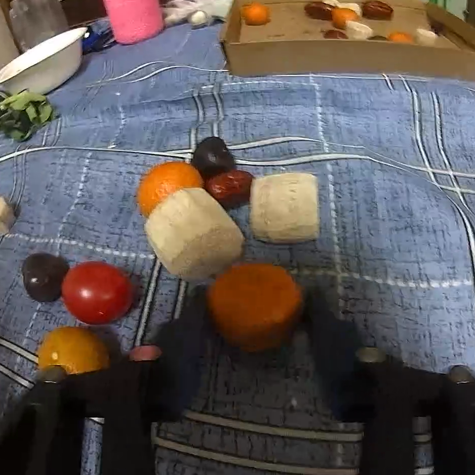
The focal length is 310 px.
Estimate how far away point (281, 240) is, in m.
0.14
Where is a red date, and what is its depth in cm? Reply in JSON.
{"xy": [229, 187], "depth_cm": 15.4}
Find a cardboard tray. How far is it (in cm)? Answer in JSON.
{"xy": [358, 54], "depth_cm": 23.4}
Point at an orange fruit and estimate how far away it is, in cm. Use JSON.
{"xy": [255, 305], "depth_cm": 10.3}
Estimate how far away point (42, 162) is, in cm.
19.8
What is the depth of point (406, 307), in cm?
11.8
